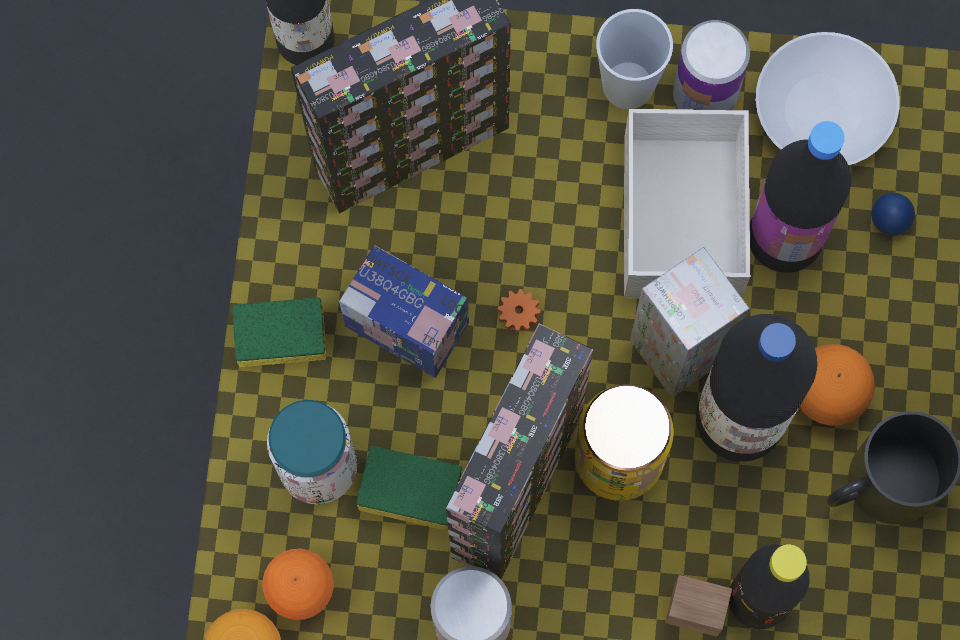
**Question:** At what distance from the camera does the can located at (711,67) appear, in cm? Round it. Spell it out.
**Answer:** Two hundred twenty-three centimetres

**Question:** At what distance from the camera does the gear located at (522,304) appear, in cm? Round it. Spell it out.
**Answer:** Two hundred twenty-nine centimetres

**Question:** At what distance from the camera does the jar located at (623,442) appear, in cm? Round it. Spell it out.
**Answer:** Two hundred twelve centimetres

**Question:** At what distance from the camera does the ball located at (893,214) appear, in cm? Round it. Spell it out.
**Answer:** Two hundred twenty-eight centimetres

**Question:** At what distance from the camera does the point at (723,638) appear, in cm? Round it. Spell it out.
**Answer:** Two hundred twenty-two centimetres

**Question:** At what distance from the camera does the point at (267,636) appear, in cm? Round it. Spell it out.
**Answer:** Two hundred sixteen centimetres

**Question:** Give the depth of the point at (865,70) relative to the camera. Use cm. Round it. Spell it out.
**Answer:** Two hundred thirty-four centimetres

